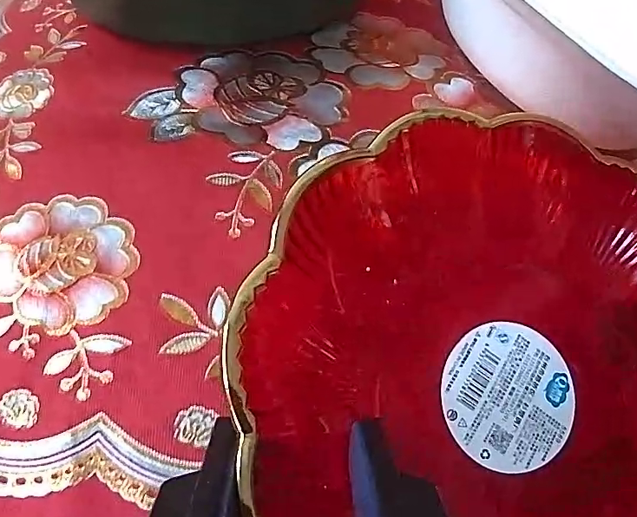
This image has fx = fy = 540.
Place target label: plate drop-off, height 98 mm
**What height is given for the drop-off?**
98 mm

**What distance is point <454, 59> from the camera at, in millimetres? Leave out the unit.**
216

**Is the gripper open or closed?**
It's open

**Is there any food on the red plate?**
No, the red plate has no food on it, just a round sticker.

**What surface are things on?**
A red cloth with a floral pattern

